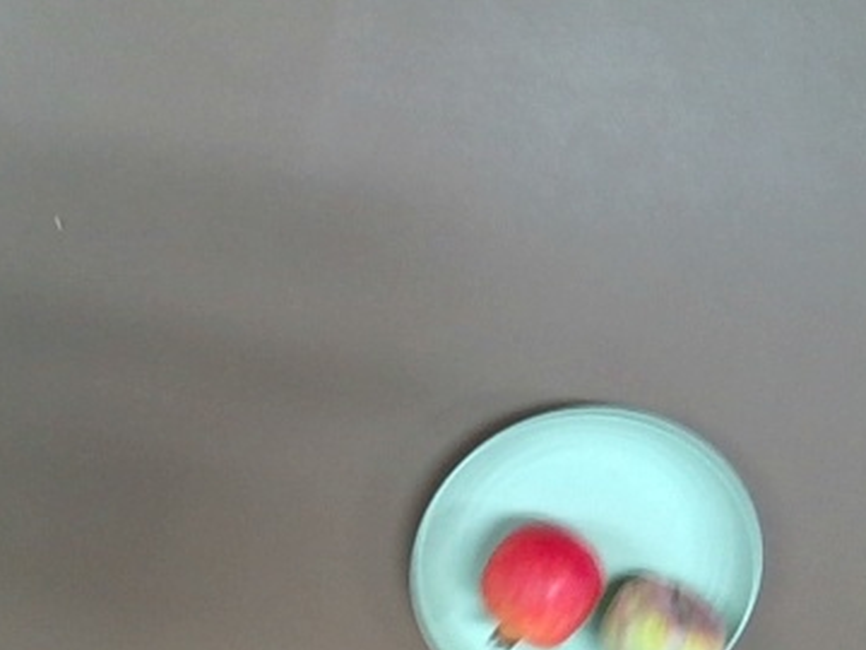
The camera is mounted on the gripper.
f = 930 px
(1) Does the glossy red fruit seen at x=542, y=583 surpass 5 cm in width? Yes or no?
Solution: yes
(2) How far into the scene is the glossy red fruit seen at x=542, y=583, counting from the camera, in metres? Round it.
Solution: 0.56 m
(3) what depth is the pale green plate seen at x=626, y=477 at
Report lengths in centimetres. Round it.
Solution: 61 cm
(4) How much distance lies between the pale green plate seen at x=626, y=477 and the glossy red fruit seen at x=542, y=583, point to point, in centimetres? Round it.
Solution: 10 cm
